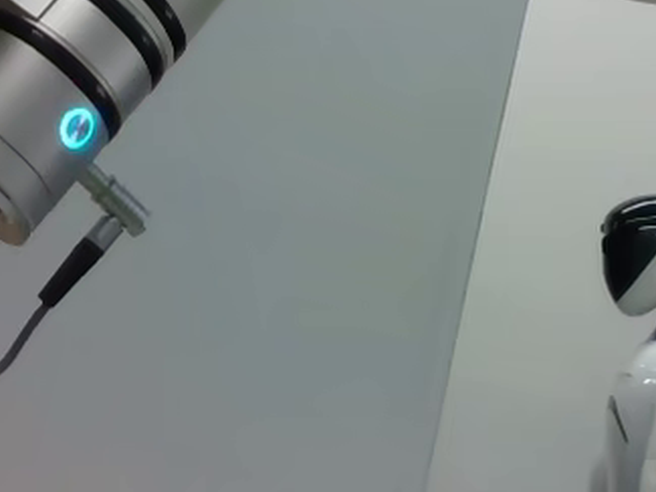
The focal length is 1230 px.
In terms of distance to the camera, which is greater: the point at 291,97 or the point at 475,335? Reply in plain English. The point at 475,335, it's more distant.
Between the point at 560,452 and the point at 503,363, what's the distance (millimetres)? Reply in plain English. About 211 millimetres apart.
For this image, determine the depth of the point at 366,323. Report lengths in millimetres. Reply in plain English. I'd estimate 845 millimetres.
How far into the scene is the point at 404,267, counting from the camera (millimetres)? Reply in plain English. The camera is 847 millimetres from the point at 404,267.
